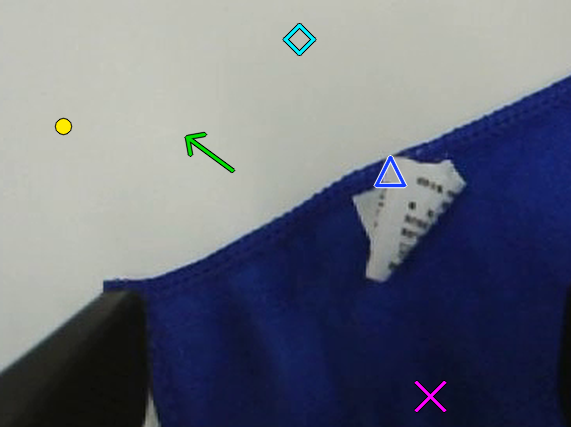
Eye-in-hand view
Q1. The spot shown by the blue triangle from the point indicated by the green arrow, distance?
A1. Roughly 6.6 centimeters.

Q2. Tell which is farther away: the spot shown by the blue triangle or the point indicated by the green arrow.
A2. The point indicated by the green arrow.

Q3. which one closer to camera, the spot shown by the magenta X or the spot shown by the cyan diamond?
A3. The spot shown by the magenta X.

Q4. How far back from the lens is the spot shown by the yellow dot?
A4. Roughly 22.3 centimeters.

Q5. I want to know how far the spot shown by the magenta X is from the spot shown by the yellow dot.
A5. Roughly 12.7 centimeters.

